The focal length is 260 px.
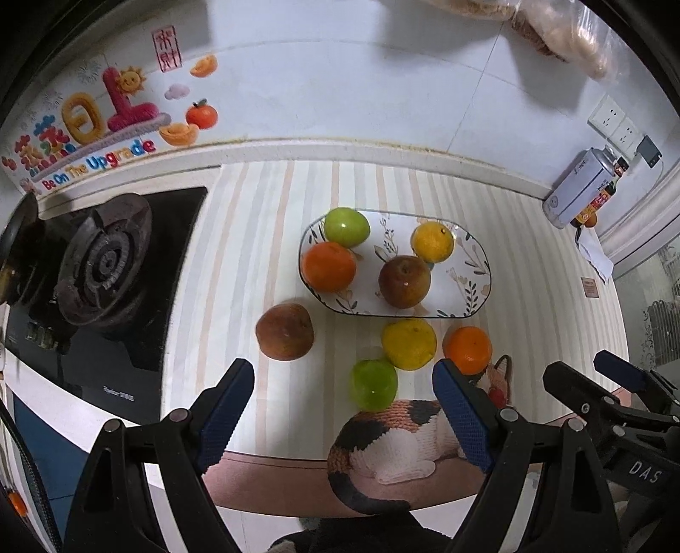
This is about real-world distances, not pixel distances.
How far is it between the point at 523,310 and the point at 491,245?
0.126m

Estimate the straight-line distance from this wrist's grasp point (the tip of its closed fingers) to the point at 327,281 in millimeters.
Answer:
171

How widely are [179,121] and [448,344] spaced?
0.558 m

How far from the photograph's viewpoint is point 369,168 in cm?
44.0

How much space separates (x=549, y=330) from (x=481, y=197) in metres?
0.287

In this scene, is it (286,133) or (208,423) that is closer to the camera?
(208,423)

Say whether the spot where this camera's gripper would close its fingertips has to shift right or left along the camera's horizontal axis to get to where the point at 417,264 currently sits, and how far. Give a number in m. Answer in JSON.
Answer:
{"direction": "right", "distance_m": 0.090}

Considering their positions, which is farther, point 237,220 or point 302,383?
point 237,220

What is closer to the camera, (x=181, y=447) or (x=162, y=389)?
(x=181, y=447)

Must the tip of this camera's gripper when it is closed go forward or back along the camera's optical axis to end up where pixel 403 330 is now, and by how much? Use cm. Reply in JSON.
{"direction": "forward", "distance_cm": 14.6}

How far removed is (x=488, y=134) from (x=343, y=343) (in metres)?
0.442

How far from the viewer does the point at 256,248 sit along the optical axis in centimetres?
36.2

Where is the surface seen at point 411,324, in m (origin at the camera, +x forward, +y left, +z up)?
(0.278, -0.076, -0.039)

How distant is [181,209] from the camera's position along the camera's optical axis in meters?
0.378

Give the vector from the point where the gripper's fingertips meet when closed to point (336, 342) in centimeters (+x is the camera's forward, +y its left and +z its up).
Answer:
(19.1, 0.6, -3.2)

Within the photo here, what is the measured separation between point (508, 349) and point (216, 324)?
1.391 ft

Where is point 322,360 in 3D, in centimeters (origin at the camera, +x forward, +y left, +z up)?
(31.2, 2.3, -8.7)

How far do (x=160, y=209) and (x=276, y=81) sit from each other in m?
0.297

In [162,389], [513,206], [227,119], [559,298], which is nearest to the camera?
[162,389]

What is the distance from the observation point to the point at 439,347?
1.073 feet

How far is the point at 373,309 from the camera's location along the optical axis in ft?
1.055

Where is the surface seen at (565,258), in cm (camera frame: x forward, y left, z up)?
(41.6, -49.4, 6.7)

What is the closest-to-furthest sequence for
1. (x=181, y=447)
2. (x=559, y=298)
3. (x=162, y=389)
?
(x=181, y=447) → (x=162, y=389) → (x=559, y=298)

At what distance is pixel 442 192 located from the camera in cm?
43.6

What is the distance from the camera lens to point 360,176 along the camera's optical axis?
1.413 ft

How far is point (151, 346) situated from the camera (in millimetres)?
289

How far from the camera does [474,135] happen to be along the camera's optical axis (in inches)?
14.62
